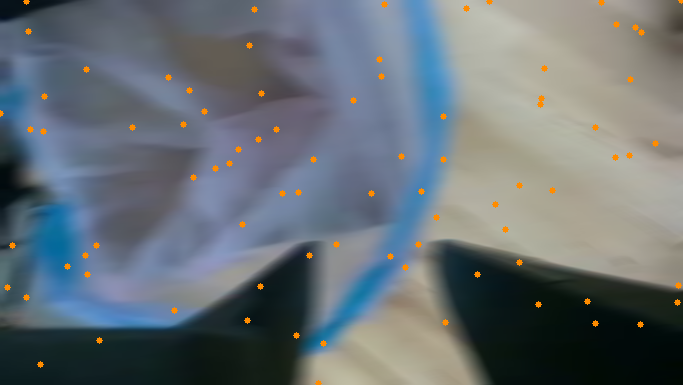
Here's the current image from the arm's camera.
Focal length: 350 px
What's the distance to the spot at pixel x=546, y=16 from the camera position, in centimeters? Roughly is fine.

31

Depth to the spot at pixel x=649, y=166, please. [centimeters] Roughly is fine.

31

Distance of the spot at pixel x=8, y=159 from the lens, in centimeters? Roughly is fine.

54

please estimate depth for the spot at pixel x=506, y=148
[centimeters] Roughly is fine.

34

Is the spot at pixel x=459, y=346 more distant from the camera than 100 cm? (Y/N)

N.

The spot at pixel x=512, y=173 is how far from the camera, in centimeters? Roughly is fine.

35

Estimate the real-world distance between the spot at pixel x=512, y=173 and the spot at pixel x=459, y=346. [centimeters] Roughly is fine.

21

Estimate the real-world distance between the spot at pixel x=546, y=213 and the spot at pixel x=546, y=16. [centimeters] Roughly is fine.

19

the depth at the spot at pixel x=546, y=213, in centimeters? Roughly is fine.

35

